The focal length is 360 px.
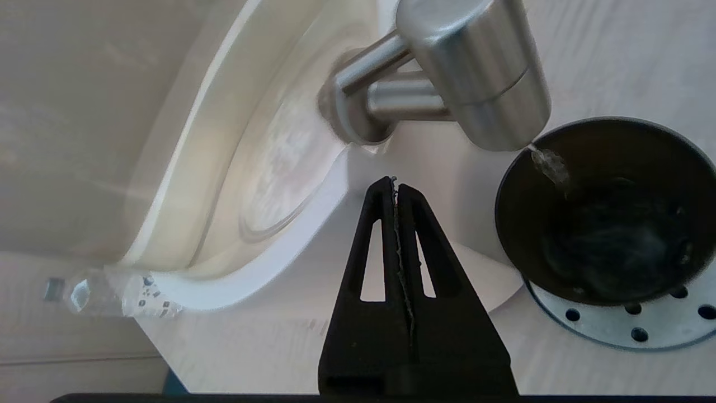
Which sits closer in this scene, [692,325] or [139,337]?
[692,325]

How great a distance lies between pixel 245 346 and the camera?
486 millimetres

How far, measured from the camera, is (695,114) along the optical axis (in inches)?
9.99

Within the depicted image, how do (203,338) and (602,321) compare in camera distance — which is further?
(203,338)

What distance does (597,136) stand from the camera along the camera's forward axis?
0.150 m

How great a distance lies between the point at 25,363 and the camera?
0.930m

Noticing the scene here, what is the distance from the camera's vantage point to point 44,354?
0.954 m

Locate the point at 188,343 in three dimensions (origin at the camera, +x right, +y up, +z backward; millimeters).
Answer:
(-265, -216, -573)

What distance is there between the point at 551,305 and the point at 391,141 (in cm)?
17.3

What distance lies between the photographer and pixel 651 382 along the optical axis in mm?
224

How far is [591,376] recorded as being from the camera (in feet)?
0.799

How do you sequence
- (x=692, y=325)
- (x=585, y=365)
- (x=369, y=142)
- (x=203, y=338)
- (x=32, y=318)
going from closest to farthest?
(x=369, y=142), (x=692, y=325), (x=585, y=365), (x=203, y=338), (x=32, y=318)

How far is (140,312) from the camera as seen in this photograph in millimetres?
559

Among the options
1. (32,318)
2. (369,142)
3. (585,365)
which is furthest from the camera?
(32,318)

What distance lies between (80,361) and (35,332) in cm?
14.2

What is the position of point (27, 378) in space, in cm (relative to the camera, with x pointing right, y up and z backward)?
(-84.7, -44.2, -93.7)

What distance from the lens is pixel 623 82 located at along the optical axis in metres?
0.290

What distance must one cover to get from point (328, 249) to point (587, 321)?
17.8 cm

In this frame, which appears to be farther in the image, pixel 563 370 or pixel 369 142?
pixel 563 370

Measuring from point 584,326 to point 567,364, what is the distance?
5.6 centimetres

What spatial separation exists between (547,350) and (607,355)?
3.7 centimetres

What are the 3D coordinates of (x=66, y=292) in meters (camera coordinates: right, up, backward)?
(-0.399, -0.117, -0.498)

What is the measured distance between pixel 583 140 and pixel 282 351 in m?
0.399
